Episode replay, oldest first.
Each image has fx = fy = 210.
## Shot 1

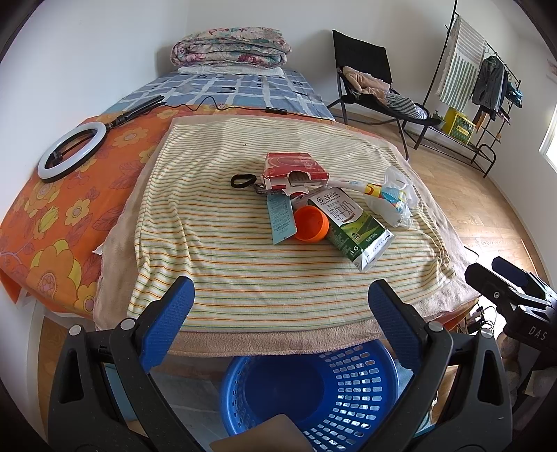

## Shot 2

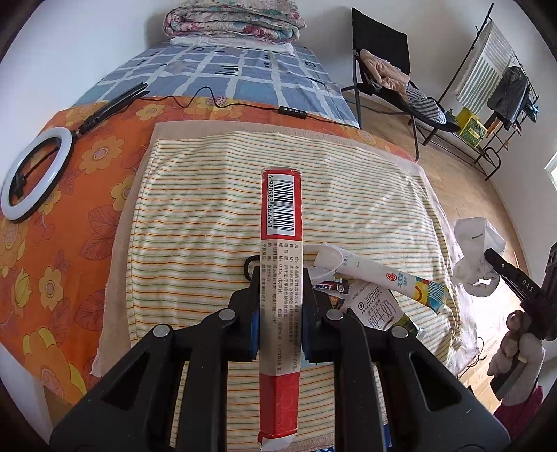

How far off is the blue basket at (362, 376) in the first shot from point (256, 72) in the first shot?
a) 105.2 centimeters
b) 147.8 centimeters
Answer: b
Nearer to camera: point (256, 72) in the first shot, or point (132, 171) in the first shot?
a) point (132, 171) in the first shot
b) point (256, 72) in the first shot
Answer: a
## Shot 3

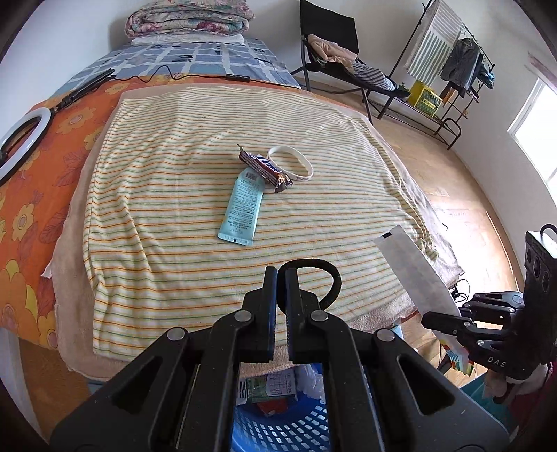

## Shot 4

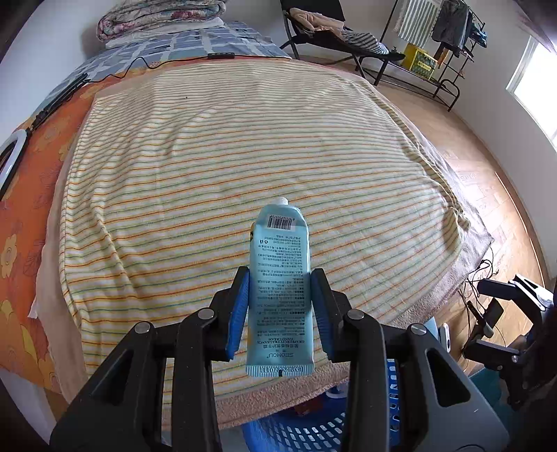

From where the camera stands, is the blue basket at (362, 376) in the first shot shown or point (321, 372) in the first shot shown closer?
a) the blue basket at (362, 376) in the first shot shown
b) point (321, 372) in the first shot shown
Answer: a
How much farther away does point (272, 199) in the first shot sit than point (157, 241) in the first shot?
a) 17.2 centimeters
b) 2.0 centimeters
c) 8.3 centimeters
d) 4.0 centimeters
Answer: c
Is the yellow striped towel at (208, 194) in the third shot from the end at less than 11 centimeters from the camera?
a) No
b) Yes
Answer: a
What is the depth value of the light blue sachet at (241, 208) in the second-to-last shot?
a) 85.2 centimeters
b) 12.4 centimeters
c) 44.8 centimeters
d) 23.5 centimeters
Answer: d
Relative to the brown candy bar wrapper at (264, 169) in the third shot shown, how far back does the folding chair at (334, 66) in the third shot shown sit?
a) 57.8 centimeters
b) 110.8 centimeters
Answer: a
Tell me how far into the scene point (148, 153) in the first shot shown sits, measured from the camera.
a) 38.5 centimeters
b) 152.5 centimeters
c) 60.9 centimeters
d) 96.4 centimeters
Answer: a
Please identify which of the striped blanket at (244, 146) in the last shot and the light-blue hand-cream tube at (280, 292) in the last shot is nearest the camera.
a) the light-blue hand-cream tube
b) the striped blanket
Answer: a
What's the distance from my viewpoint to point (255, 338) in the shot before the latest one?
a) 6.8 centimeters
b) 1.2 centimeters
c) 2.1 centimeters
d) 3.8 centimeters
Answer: a
